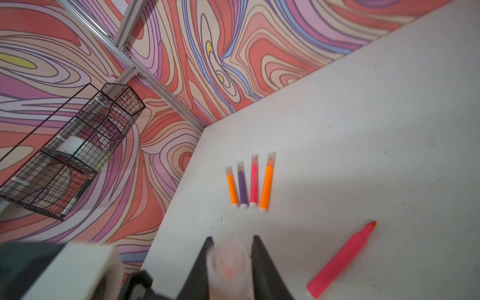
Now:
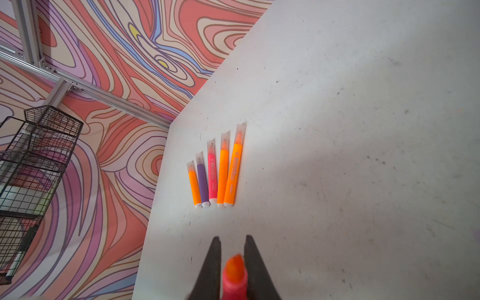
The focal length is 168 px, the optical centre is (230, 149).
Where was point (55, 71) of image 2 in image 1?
[130, 57]
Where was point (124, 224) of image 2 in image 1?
[146, 204]
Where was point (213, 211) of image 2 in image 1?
[250, 213]
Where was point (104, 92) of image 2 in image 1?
[160, 84]
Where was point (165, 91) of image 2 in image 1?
[211, 99]
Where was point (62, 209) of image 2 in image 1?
[103, 173]
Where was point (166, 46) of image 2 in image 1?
[230, 66]
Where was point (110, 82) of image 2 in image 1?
[169, 78]
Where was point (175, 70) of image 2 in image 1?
[228, 86]
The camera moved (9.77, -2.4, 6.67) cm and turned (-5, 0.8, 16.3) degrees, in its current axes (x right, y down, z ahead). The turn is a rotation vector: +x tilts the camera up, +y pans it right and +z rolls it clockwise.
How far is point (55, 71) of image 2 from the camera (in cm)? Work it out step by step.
Same point in image 1: (130, 57)
Lens distortion: small, but non-square pixels can throw off triangulation
Depth ≈ 57.7 cm
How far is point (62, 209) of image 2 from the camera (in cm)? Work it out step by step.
Same point in image 1: (103, 173)
Lens distortion: small
Without the rotation = (103, 173) rotated by (5, -0.8, -16.3) degrees = (111, 193)
Disparity in x = 111 − 62 = 49 px
Pixels from centre = 111 − 230 = -119 px
Depth = (focal length × move right − pixels from centre × move ahead) / disparity = (168 × 9.77 − (-119) × 6.67) / 49 = (1641.36 − (-793.73)) / 49 = 2435.09 / 49 = 49.7 cm
